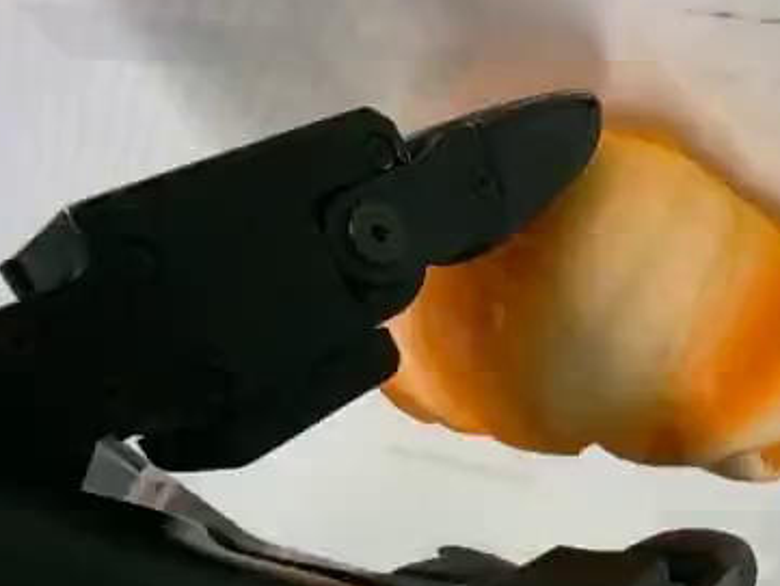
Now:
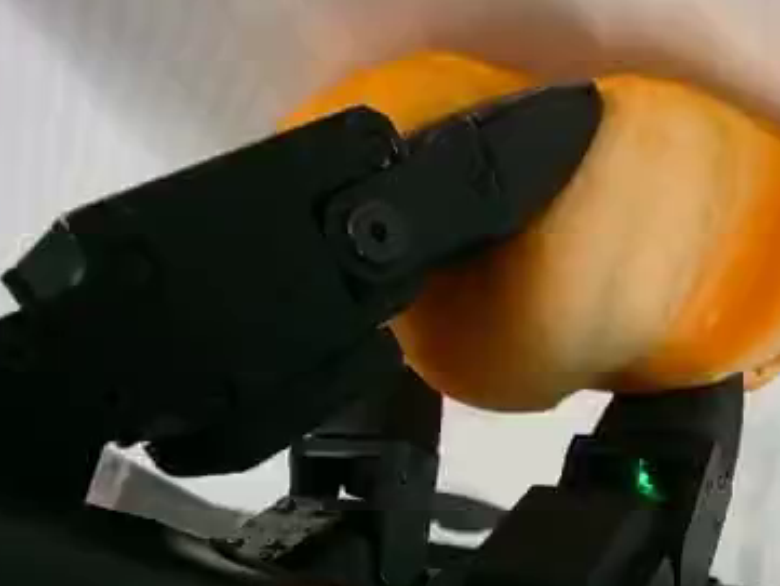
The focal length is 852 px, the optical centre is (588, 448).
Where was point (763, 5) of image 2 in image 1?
out of view
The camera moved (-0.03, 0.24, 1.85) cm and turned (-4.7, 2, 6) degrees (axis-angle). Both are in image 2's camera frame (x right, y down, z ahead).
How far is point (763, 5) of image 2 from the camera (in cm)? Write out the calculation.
Match in image 1: out of view, so can't triangulate
Depth ≈ 11.9 cm
